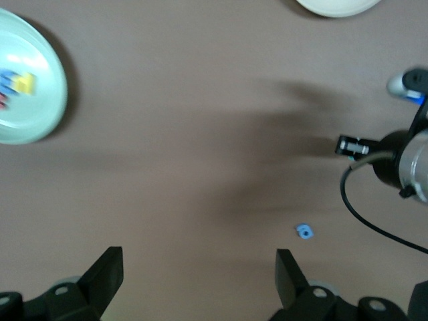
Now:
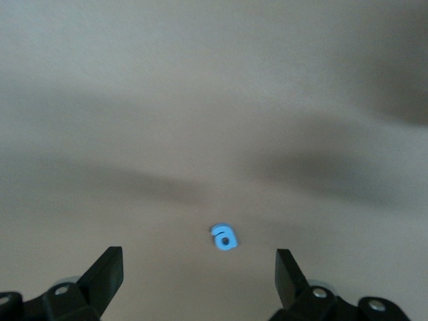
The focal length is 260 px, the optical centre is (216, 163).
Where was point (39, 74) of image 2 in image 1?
[192, 160]
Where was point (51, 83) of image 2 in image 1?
[199, 164]
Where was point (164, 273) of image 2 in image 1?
[270, 258]
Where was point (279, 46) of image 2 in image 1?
[324, 120]
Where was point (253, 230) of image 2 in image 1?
[320, 223]
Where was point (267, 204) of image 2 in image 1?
[327, 207]
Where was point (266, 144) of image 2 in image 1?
[323, 174]
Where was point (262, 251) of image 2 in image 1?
[328, 235]
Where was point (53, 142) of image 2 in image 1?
[201, 195]
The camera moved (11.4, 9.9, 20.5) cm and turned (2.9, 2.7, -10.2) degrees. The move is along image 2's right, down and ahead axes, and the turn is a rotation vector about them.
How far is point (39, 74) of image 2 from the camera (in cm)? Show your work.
Match in image 1: (192, 160)
Lens distortion: small
With the camera's turn undone = (192, 160) rotated by (-2.9, -2.7, 10.2) degrees = (179, 168)
Parallax in x = 179 - 39 = 140 px
Pixels from centre = 179 - 216 = -37 px
Depth = (focal length * move right - pixels from centre * move ahead) / parallax = (260 * 11.4 - (-37) * 20.5) / 140 = (2964 - (-758.5)) / 140 = 3722.5 / 140 = 26.6 cm
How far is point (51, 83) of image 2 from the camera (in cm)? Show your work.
Match in image 1: (199, 164)
Lens distortion: small
With the camera's turn undone = (199, 164) rotated by (-2.9, -2.7, 10.2) degrees = (186, 173)
Parallax in x = 186 - 51 = 135 px
Pixels from centre = 186 - 216 = -30 px
Depth = (focal length * move right - pixels from centre * move ahead) / parallax = (260 * 11.4 - (-30) * 20.5) / 135 = (2964 - (-615)) / 135 = 3579 / 135 = 26.5 cm
